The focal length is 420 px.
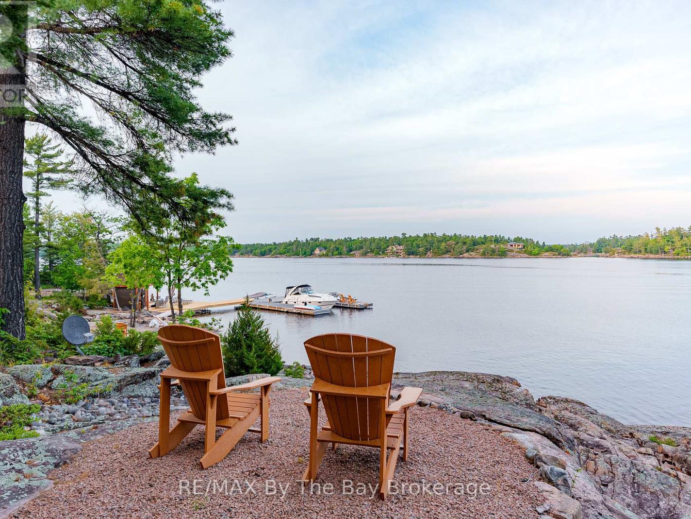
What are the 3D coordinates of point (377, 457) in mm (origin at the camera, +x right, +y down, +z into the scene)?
(267, 1662, 3526)

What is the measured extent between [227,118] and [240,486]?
6842mm

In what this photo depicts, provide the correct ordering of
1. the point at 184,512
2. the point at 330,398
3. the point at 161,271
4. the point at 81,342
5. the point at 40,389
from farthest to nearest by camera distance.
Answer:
the point at 161,271
the point at 81,342
the point at 40,389
the point at 330,398
the point at 184,512

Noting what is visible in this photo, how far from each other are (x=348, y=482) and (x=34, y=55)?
7526mm

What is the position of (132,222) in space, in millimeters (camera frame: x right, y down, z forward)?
(-4687, -804, 9082)

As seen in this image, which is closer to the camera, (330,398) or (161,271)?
(330,398)

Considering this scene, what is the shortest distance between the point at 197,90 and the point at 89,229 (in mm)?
20431

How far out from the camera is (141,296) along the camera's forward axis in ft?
81.6

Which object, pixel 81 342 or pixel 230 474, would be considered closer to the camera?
pixel 230 474

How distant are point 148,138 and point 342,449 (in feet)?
22.3

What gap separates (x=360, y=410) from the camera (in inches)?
119

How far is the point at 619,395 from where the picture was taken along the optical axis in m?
13.4

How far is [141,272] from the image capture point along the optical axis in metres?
13.5

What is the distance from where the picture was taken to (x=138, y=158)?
7531mm

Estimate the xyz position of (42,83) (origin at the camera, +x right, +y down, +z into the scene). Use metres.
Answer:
(-5.00, -2.90, 6.78)

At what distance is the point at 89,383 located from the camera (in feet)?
18.3

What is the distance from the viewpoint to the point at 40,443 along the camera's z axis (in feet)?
10.8

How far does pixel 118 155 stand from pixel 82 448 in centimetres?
571

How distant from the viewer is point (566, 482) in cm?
321

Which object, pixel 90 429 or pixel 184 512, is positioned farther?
pixel 90 429

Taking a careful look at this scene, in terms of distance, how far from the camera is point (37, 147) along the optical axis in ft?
70.7

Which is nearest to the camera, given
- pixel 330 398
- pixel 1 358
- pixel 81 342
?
pixel 330 398

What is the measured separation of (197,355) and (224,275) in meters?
9.60
